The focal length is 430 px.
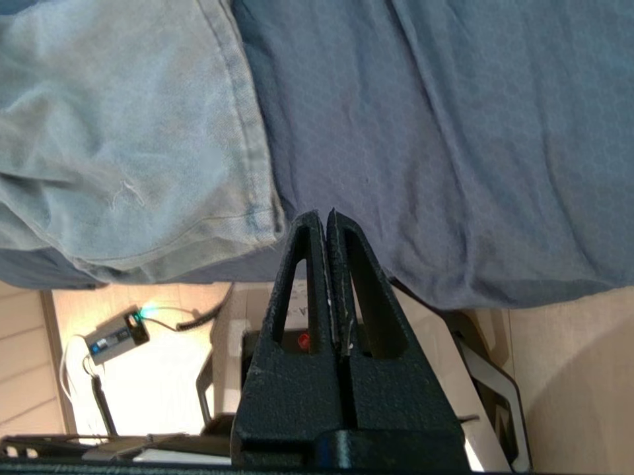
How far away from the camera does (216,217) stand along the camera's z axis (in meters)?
0.35

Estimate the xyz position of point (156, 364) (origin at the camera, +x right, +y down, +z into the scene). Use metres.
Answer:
(-0.534, 0.422, 1.372)

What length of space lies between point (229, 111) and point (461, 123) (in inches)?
6.68

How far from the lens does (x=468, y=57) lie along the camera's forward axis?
10.45 inches

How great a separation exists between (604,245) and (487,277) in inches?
3.00

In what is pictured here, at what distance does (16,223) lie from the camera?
16.53 inches

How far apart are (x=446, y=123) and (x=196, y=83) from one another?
0.634 ft

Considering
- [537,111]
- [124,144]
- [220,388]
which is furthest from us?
[220,388]

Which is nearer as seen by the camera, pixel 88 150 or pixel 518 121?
pixel 518 121

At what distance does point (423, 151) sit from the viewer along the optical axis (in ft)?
0.96

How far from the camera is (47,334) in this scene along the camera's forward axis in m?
1.56

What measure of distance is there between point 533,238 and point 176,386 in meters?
1.31

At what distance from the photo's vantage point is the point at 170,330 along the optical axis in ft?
4.31

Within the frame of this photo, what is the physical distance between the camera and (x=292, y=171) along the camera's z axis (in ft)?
1.09

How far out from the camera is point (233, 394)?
0.85 metres

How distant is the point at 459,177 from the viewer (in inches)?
11.07

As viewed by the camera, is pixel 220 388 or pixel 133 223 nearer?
pixel 133 223

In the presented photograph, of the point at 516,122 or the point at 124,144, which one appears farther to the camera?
the point at 124,144

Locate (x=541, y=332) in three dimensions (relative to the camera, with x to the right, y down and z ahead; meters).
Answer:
(0.447, 0.190, 0.869)

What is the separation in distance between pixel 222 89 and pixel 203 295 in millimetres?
978

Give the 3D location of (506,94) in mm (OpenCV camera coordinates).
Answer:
(115, -87, 263)

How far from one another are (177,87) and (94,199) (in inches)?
5.97

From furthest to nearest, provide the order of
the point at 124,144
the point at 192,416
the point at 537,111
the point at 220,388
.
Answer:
the point at 192,416 > the point at 220,388 > the point at 124,144 > the point at 537,111
